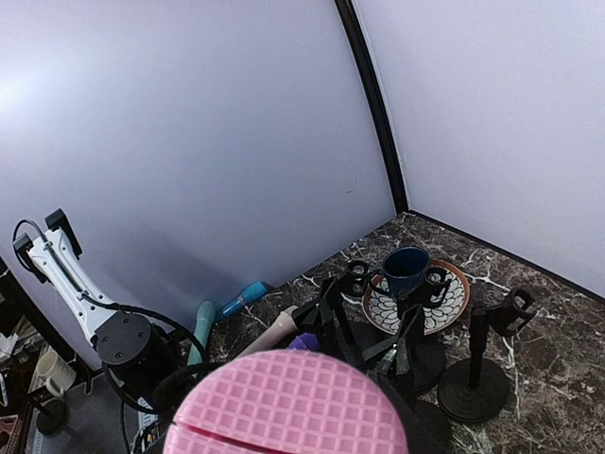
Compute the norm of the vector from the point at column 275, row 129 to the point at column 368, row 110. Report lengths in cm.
26.7 centimeters

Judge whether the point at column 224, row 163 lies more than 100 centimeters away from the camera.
no

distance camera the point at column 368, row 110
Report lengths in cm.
80.6 centimeters

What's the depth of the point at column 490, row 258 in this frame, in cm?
60.7 centimeters

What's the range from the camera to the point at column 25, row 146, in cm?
49.6 centimeters

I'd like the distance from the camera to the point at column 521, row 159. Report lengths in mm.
490 millimeters

